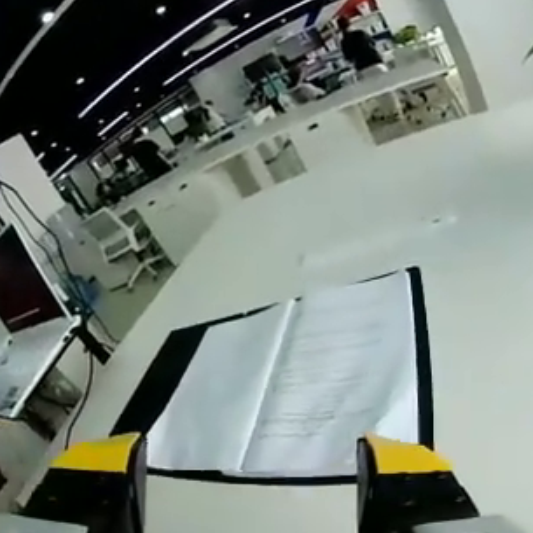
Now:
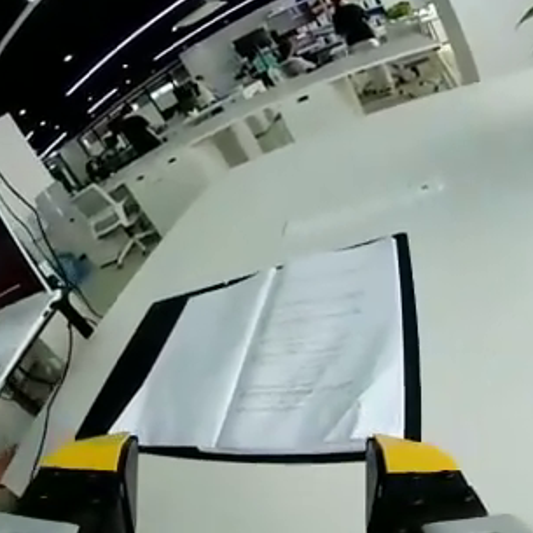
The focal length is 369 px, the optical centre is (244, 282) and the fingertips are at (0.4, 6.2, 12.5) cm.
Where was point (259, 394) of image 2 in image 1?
[281, 420]
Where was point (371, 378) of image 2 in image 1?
[388, 405]
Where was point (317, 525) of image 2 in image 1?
out of view
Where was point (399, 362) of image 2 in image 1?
[413, 390]
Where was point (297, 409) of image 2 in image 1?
[319, 435]
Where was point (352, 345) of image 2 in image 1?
[370, 374]
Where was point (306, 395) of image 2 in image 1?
[328, 422]
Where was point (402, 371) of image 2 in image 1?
[416, 399]
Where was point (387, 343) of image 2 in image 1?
[402, 372]
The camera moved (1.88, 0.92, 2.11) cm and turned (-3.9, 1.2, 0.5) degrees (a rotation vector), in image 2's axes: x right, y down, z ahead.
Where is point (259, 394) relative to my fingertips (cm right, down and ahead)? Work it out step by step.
Same point in image 1: (281, 420)
Lens distortion: too large to triangulate
Depth ≈ 37.8 cm
Right of the camera ≈ 1.6 cm
Down from the camera ≈ 11.8 cm
From the fingertips = (right, down, depth) - fingertips = (1.6, 11.8, 37.8) - (0.4, 6.2, 12.5) = (1.2, 5.6, 25.3) cm
Would the fingertips close on that exact spot? no
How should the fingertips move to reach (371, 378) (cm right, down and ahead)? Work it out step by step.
Same point in image 1: (388, 405)
Lens distortion: too large to triangulate
Depth ≈ 31.8 cm
Right of the camera ≈ 11.7 cm
Down from the camera ≈ 8.8 cm
From the fingertips = (right, down, depth) - fingertips = (11.7, 8.8, 31.8) - (0.4, 6.2, 12.5) = (11.3, 2.6, 19.3) cm
Would the fingertips close on that exact spot? no
